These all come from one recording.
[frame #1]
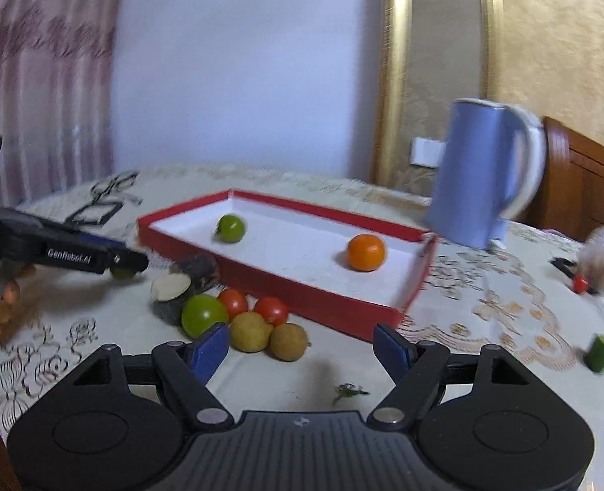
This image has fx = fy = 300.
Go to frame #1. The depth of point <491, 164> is 14.6 inches.
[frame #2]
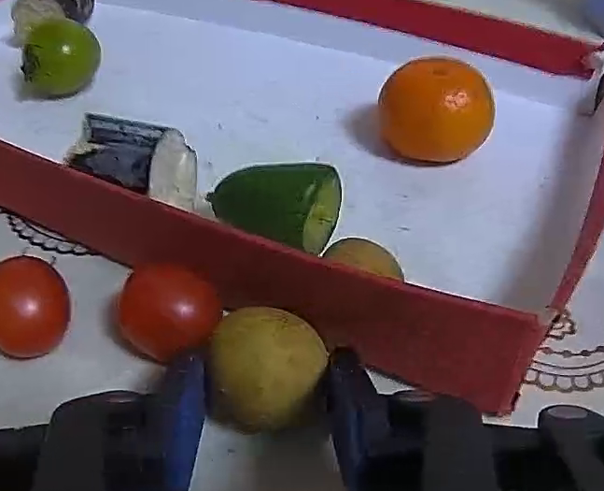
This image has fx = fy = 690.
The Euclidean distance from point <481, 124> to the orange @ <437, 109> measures 0.7 inches.
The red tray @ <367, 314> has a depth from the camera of 6.6 inches.
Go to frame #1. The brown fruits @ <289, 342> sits 7.3 inches from the camera.
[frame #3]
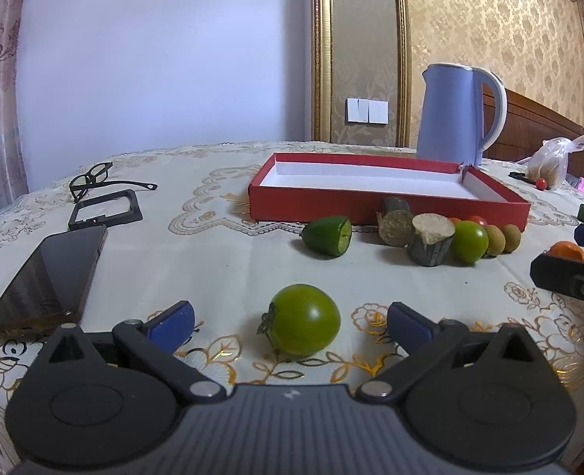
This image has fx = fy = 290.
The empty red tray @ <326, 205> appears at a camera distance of 10.4 inches.
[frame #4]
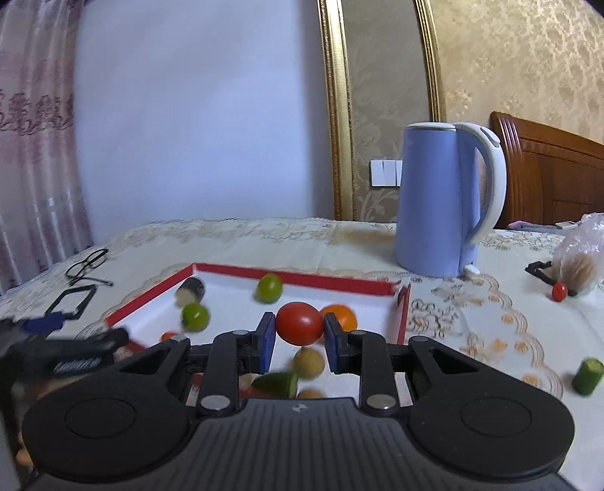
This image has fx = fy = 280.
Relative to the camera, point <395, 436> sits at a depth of 1.8 inches.
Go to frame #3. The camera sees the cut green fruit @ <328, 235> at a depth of 8.3 inches.
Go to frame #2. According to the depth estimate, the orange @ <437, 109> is 9.7 inches from the camera.
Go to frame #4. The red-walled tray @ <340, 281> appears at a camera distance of 13.7 inches.
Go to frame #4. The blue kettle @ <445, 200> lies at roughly 14.2 inches from the camera.
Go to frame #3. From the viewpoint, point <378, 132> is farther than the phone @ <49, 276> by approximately 34.6 inches.
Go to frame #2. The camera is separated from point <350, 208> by 9.4 inches.
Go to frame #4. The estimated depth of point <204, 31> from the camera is 32.9 inches.
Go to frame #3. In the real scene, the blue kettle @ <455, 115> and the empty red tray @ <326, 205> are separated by 16.5 inches, point to point.
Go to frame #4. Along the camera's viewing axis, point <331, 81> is 31.4 inches out.
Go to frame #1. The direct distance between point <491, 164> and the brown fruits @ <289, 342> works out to 15.3 inches.
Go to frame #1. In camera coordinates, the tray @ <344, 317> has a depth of 8.5 inches.
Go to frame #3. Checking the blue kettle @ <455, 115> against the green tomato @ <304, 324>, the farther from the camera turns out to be the blue kettle.
